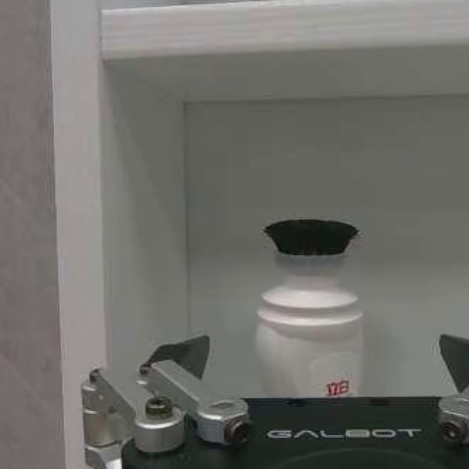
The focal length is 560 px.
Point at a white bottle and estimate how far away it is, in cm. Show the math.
Location: (309, 330)
Edges: (261, 308), (357, 308)
Size in pixels = 357 − 261 = 96 px
True size ≈ 3.6 cm
Distance from the camera = focal length × true size / size in pixels = 560 × 3.6 / 96 = 21.0 cm
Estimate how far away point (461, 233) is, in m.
0.273
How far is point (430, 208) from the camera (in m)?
0.274
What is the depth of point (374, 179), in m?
0.277
